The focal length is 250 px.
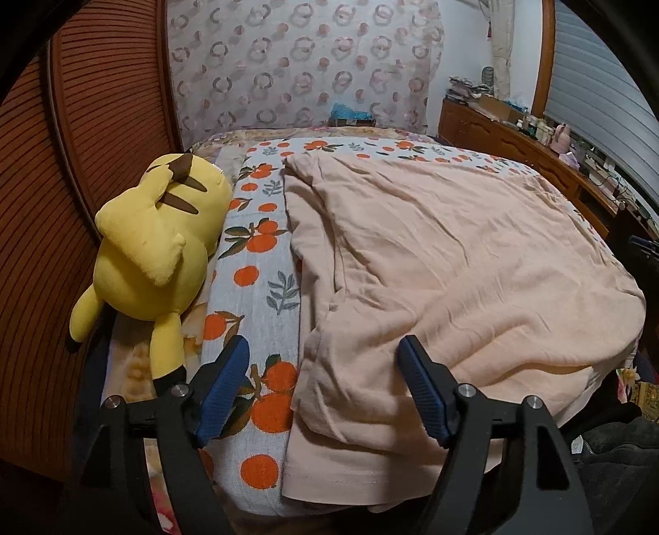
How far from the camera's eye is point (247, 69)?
1.382 meters

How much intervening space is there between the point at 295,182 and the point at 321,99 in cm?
191.1

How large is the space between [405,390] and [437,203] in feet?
0.641

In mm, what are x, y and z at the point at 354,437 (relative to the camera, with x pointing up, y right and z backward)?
(-72, 14, -97)

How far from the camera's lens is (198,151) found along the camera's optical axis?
985 millimetres

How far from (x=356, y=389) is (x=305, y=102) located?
2.114 metres

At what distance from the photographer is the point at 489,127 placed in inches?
51.25

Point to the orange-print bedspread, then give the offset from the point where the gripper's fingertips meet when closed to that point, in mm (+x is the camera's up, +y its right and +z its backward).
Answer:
(263, 263), offset (45, -45, -62)

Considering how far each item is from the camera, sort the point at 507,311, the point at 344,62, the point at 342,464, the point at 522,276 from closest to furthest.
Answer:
the point at 342,464, the point at 507,311, the point at 522,276, the point at 344,62

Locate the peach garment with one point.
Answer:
[453, 263]

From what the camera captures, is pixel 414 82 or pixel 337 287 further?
pixel 414 82

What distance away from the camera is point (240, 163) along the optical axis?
0.885m

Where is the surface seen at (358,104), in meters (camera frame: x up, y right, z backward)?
(1.398, 0.284, -1.712)

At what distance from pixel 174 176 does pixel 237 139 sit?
877mm

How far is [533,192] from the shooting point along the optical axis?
32.4cm

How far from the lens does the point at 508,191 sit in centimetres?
29.8

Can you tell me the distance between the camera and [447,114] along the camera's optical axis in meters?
1.720

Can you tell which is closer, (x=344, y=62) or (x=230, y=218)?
(x=230, y=218)

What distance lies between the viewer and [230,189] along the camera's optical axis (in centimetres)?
54.3
